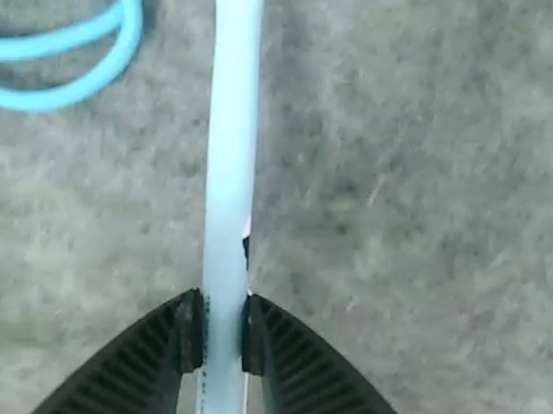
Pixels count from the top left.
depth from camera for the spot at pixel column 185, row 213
around 15.9 cm

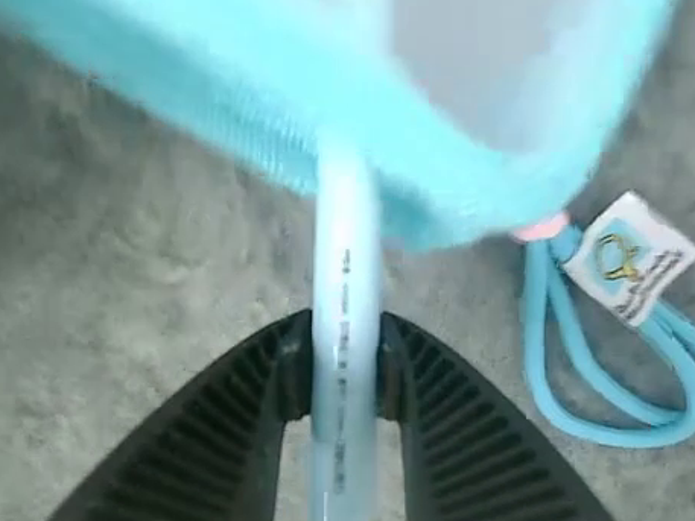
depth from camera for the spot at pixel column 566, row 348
around 20.2 cm

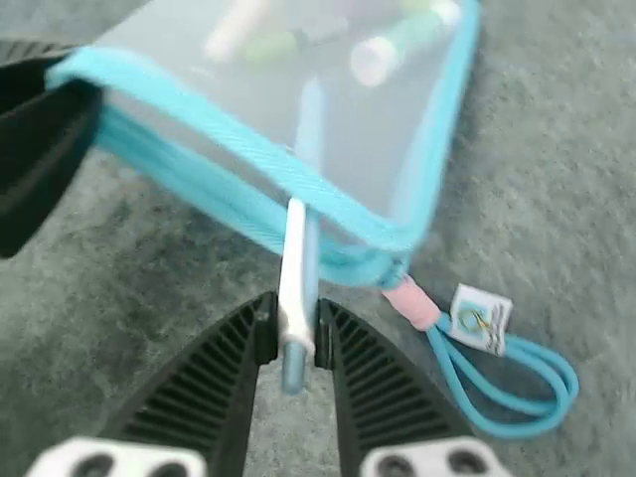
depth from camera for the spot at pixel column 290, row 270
around 13.6 cm

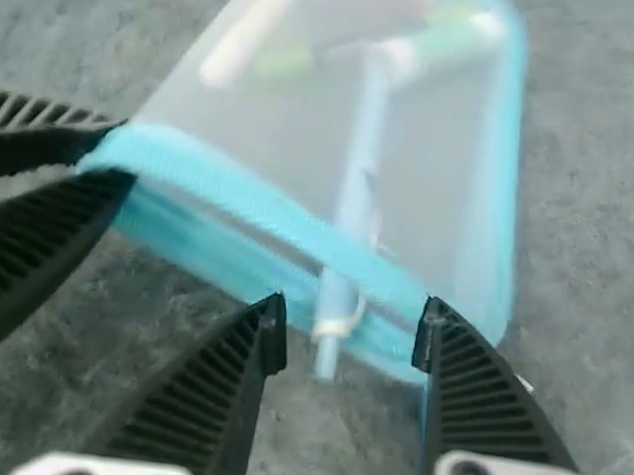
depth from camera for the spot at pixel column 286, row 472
around 19.5 cm

